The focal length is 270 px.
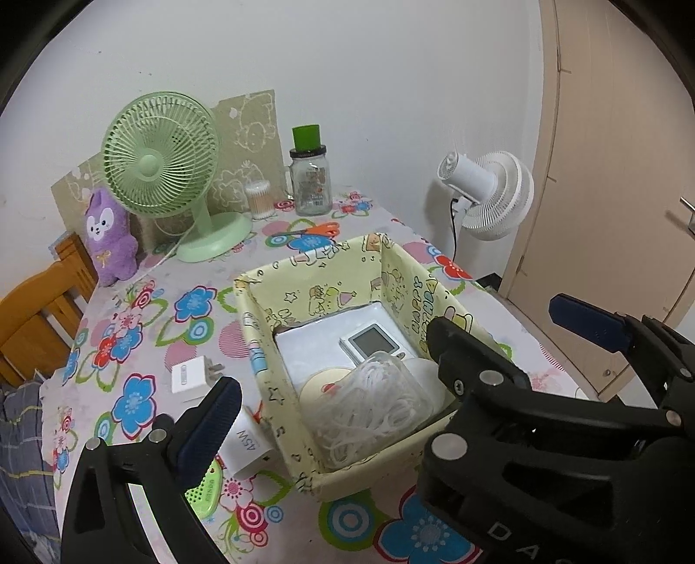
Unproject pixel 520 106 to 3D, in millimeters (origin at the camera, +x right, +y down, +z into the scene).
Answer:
(656, -760, 655)

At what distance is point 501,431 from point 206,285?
0.432 m

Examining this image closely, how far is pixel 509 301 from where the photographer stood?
129.3 centimetres

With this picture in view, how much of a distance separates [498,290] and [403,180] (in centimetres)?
96.6

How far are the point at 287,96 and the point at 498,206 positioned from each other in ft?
1.935

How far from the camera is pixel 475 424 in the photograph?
5.3 centimetres

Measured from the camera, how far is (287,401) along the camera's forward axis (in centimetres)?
16.3

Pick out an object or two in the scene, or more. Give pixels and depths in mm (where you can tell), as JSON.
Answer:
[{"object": "yellow cartoon-print box", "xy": [393, 278], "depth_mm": 267}, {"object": "flowered tablecloth", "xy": [143, 321], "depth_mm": 333}, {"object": "green desk fan", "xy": [163, 167], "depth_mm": 276}, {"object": "cotton-swab tub", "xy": [259, 200], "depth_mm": 511}, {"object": "grey screen", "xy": [376, 343], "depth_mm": 256}, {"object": "wooden chair", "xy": [39, 313]}]

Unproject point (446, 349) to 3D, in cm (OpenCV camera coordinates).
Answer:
(3.5, 1.7, 9.3)

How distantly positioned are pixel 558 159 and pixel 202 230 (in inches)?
49.16

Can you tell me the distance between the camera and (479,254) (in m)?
1.161

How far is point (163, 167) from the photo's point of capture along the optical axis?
0.906 feet

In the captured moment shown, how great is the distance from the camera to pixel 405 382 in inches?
7.17

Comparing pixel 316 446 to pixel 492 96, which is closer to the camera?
pixel 316 446

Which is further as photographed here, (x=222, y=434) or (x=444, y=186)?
(x=444, y=186)

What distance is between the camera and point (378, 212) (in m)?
0.524

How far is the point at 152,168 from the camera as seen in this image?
267mm

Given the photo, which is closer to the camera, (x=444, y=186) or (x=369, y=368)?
(x=369, y=368)
